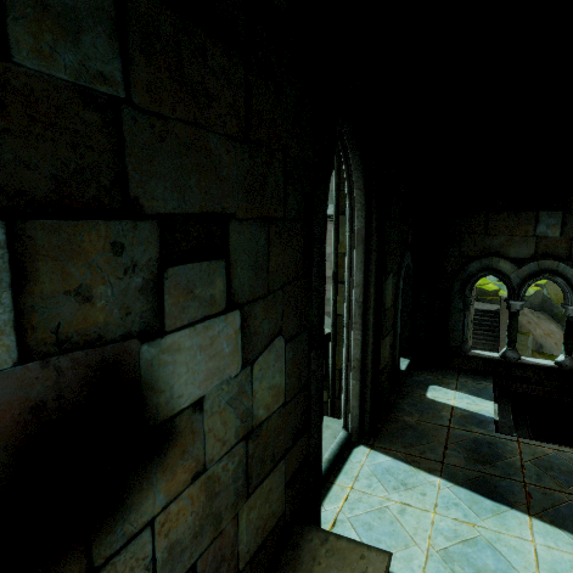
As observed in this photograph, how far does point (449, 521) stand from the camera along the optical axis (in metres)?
4.00

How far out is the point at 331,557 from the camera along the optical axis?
313 cm

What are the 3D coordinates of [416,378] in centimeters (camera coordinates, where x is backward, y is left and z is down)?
(-748, -258, 182)

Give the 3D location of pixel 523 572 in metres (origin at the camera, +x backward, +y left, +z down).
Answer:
(-3.39, -2.14, 2.57)

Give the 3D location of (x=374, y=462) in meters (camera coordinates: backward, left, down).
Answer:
(-4.99, -1.15, 2.27)

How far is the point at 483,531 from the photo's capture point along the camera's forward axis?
3.85 m

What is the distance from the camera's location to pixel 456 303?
25.1ft

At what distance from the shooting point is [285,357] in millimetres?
2970

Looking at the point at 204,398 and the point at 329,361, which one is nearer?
the point at 204,398

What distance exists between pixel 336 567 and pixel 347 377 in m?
2.62

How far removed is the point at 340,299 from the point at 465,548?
128 inches

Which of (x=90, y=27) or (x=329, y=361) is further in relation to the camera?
(x=329, y=361)

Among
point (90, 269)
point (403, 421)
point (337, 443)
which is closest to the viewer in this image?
point (90, 269)

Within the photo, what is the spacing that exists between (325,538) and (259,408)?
149 centimetres

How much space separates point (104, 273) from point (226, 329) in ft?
2.83

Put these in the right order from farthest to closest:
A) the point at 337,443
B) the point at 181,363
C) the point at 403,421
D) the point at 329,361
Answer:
the point at 329,361, the point at 403,421, the point at 337,443, the point at 181,363

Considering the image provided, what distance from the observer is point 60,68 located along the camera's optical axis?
1.33 meters

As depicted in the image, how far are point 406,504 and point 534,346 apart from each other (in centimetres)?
2474

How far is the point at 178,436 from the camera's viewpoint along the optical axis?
201cm

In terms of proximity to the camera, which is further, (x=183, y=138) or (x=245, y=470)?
(x=245, y=470)

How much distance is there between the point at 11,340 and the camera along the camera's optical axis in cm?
129

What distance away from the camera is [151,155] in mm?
1689

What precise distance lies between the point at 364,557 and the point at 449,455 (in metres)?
2.52
